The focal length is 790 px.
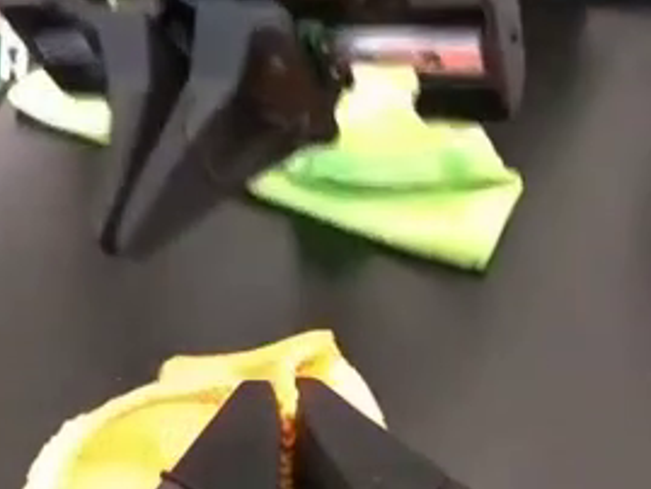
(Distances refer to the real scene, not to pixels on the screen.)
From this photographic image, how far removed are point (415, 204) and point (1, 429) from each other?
22.4cm

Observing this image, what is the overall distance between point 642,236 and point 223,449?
0.37 m

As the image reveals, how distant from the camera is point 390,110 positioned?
43.4cm

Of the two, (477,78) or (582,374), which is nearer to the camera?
(477,78)

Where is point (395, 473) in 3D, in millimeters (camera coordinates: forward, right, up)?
(76, 6, -22)

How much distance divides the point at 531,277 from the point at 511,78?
16.9 cm

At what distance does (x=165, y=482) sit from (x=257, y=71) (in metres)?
0.18

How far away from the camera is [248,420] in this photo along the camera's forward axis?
0.09m

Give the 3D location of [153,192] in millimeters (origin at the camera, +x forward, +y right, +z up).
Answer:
(223, -50, 15)

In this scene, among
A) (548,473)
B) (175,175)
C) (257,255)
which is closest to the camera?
(175,175)

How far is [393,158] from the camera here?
1.342ft

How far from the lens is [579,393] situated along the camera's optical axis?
0.34 metres

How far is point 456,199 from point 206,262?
0.13 meters

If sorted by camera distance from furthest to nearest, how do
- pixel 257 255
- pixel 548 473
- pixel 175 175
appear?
pixel 257 255
pixel 548 473
pixel 175 175

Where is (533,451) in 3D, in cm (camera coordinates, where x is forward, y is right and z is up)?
(32.2, 8.0, -8.2)

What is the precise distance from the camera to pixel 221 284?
38.1 cm

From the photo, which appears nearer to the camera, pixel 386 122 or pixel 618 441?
pixel 618 441

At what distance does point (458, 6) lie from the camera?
0.706ft

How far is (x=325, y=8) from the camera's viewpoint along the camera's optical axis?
23.6 cm

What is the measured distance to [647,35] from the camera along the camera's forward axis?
535 millimetres

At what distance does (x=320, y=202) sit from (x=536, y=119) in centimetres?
14.5

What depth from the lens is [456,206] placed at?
1.308ft

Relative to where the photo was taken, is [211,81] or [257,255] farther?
[257,255]
